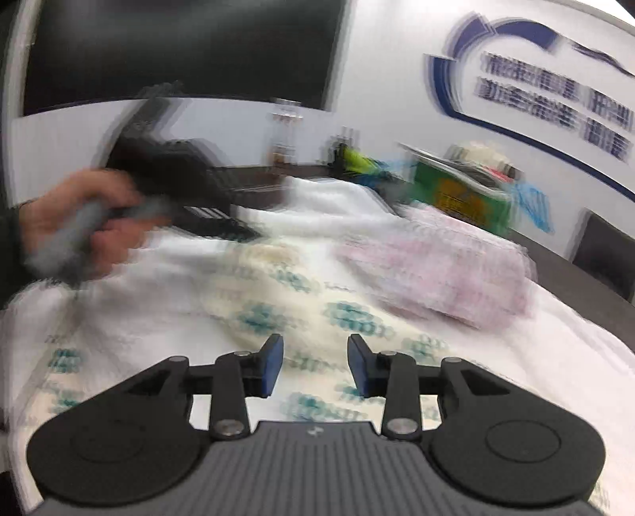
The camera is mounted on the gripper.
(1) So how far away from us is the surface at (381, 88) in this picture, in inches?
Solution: 99.3
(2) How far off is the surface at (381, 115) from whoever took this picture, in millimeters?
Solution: 2616
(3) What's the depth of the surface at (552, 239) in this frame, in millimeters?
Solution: 1818
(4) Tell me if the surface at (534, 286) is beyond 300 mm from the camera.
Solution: yes
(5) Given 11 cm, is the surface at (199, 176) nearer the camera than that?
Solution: no
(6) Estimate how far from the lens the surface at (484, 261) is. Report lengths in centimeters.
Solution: 30.1
